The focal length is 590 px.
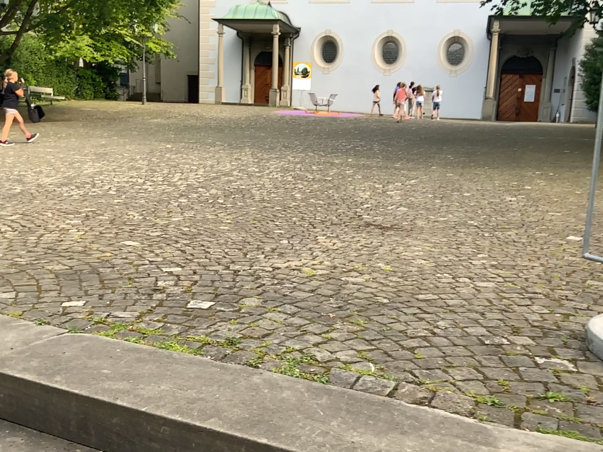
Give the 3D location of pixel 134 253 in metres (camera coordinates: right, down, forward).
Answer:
(-0.93, 0.16, 3.33)

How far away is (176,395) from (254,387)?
0.21 m

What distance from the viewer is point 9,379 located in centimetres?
170

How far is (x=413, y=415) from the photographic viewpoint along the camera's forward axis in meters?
1.46

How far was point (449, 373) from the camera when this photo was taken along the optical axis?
1761 millimetres

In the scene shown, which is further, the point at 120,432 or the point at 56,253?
the point at 56,253

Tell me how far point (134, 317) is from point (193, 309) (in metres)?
0.23

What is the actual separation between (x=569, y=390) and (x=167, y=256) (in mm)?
2240

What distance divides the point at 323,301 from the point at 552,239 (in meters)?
2.41

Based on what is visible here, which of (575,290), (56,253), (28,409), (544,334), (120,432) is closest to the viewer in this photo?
(120,432)

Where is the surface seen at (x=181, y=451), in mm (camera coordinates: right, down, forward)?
(-290, 548, 1440)

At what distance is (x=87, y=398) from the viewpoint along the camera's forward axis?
5.13 ft

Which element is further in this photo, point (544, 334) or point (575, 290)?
point (575, 290)

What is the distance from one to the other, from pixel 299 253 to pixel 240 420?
83.1 inches

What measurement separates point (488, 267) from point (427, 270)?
0.38m

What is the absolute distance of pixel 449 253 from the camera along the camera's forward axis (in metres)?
3.64

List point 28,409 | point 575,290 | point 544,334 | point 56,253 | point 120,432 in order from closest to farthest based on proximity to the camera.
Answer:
point 120,432
point 28,409
point 544,334
point 575,290
point 56,253

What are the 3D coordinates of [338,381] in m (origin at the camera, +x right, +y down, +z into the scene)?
(0.10, 0.45, 1.69)

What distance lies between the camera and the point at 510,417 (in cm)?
150

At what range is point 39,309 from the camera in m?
2.30

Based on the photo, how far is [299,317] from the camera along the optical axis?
7.41 ft

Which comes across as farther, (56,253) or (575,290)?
(56,253)

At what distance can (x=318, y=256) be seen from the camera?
3.46 meters
